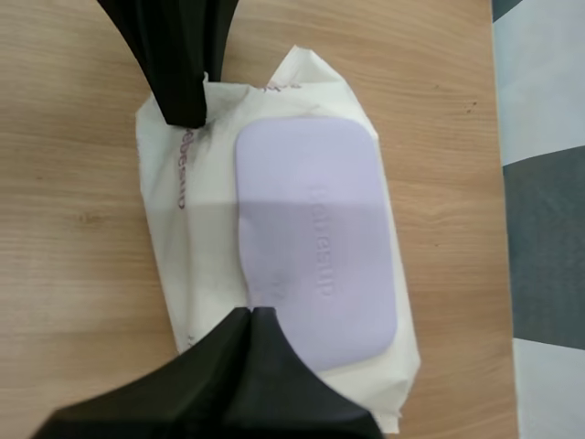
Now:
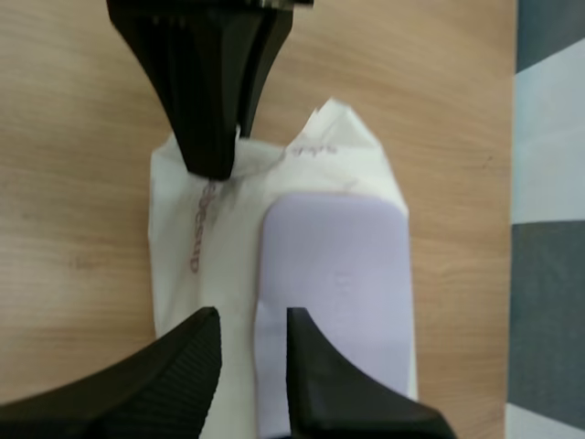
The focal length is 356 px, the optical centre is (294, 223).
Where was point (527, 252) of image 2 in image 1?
[520, 190]
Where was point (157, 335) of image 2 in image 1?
[164, 278]
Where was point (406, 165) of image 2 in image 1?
[389, 113]
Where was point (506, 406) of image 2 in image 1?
[514, 341]
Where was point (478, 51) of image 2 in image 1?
[452, 0]
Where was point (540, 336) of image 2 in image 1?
[540, 268]
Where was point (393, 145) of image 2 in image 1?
[374, 96]
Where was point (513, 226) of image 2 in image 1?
[504, 167]
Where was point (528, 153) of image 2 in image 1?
[513, 94]
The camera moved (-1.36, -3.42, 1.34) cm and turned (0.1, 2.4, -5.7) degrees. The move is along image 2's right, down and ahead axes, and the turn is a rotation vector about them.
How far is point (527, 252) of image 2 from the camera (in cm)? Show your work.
Same point in image 1: (520, 190)
Lens distortion: small
Without the rotation = (520, 190) rotated by (-0.1, -2.4, 5.7) degrees = (502, 213)
Disparity in y = 213 - 252 = -39 px
Pixels from centre = 213 - 223 = -10 px
Depth = (focal length × move down - pixels from centre × move ahead) / disparity = (356 × (-3.42) - (-10) × 1.34) / (-39) = (-1217.52 - (-13.4)) / (-39) = -1204.12 / (-39) = 30.9 cm
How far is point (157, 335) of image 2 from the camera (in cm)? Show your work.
Same point in image 1: (164, 278)
Lens distortion: small
Without the rotation = (164, 278) rotated by (-0.1, -2.4, 5.7) degrees = (142, 265)
Disparity in y = 265 - 335 = -70 px
Pixels from centre = 265 - 223 = 42 px
Depth = (focal length × move down - pixels from centre × move ahead) / disparity = (356 × (-3.42) - 42 × 1.34) / (-70) = (-1217.52 - 56.28) / (-70) = -1273.8 / (-70) = 18.2 cm
